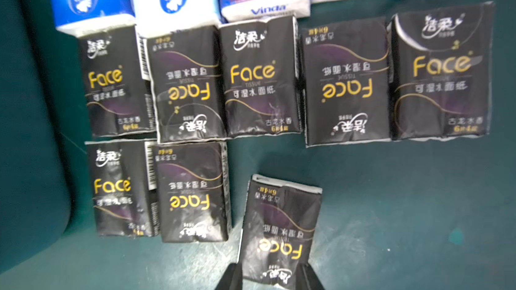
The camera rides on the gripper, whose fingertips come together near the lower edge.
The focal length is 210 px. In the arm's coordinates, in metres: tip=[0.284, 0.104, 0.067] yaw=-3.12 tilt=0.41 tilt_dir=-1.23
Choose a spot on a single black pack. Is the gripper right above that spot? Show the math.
Single black pack: pixel (279, 232)
Going straight down, the gripper lands at: (269, 243)
Offset right in the image ~ 0.006 m
Offset up in the image ~ 0.007 m
Image right, in the arm's axes = (cos(yaw), sin(yaw)) = (cos(-3.12), sin(-3.12)) = (-1.000, -0.022)
Image up, in the arm's axes = (-sin(yaw), cos(yaw)) = (0.022, -1.000)
Move = offset right * image right + offset up * image up = 0.006 * (-1.000, -0.022) + 0.007 * (0.022, -1.000) = (-0.006, -0.007) m
Target = tip + move = (0.284, 0.104) + (-0.006, -0.007) = (0.278, 0.097) m
Distance to move = sqrt((-0.006)**2 + (-0.007)**2) = 0.009 m
Lined up (within 0.02 m)? 0.009 < 0.02, so yes
